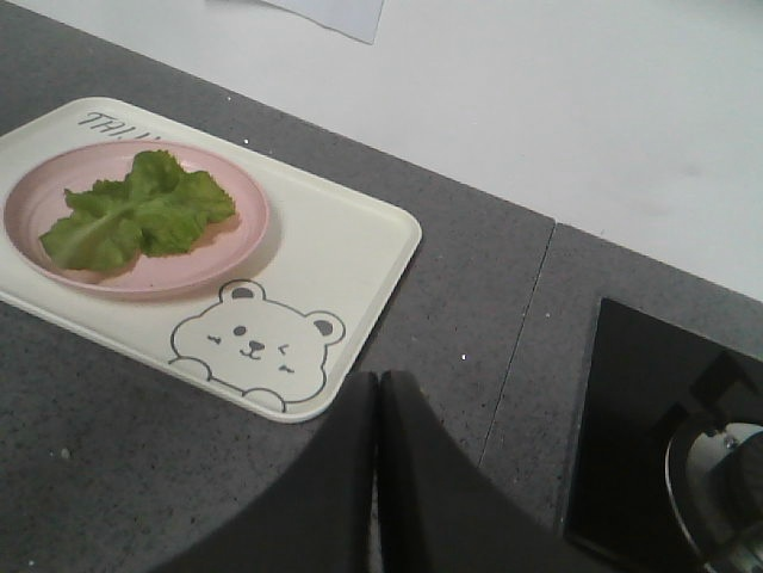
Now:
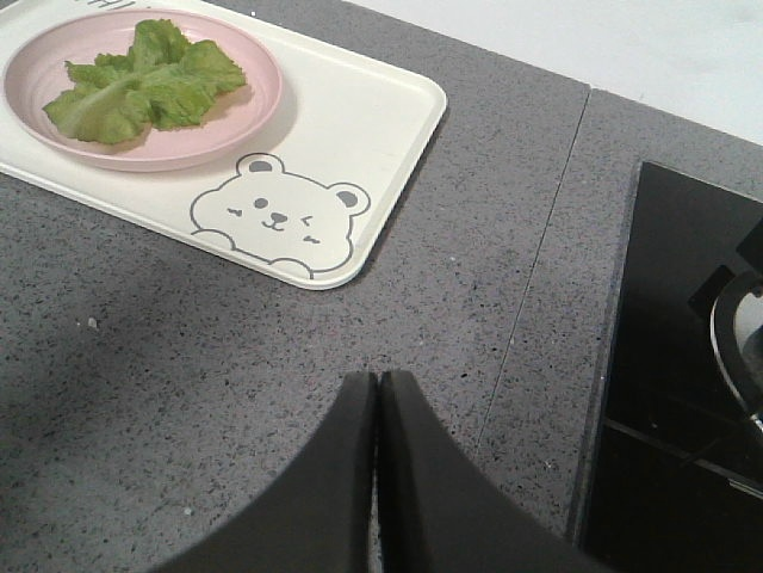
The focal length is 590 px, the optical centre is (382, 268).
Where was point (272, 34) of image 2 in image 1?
[262, 163]
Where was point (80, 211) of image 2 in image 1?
[63, 337]
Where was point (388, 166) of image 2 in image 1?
[363, 295]
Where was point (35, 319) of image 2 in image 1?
[9, 448]
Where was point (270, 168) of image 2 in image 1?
[251, 295]
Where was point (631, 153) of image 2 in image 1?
[592, 287]
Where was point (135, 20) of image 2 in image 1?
[134, 151]
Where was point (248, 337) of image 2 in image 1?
[218, 471]
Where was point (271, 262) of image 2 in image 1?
[245, 392]
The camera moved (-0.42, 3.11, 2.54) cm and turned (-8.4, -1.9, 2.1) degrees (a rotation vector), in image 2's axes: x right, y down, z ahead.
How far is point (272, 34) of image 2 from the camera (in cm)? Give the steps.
In image 1: (262, 163)
Lens distortion: small
With the camera's turn undone = (262, 163) rotated by (8.4, 1.9, -2.1) degrees = (273, 76)
Shift in y = 76 − 34 = 42 px
Pixels from centre = 76 − 268 = -192 px
Depth = (focal length × move down − pixels from centre × move ahead) / shift = (590 × 3.11 − (-192) × 2.54) / 42 = (1834.9 − (-487.68)) / 42 = 2322.58 / 42 = 55.3 cm
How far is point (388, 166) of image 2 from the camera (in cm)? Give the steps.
In image 1: (363, 295)
Lens distortion: small
With the camera's turn undone = (363, 295) rotated by (8.4, 1.9, -2.1) degrees = (382, 209)
Shift in y = 209 − 166 = 43 px
Pixels from centre = 209 − 268 = -59 px
Depth = (focal length × move down − pixels from centre × move ahead) / shift = (590 × 3.11 − (-59) × 2.54) / 43 = (1834.9 − (-149.86)) / 43 = 1984.76 / 43 = 46.2 cm
